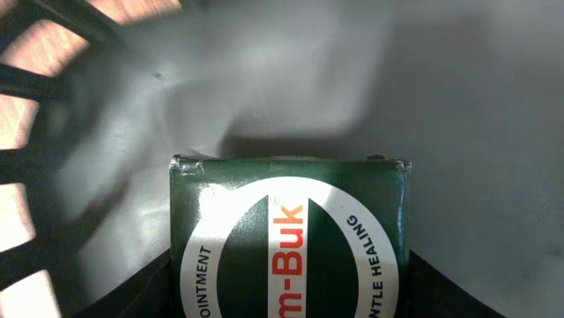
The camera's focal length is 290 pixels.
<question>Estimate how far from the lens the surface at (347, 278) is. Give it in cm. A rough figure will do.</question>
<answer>7 cm</answer>
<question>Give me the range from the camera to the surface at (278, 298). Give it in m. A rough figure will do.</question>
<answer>0.07 m</answer>
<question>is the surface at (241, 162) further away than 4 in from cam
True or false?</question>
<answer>False</answer>
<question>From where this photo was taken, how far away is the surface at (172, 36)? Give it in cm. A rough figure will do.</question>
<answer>10 cm</answer>
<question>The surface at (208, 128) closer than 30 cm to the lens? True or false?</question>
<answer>True</answer>
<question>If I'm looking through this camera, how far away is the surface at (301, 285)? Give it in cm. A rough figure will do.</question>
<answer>7 cm</answer>
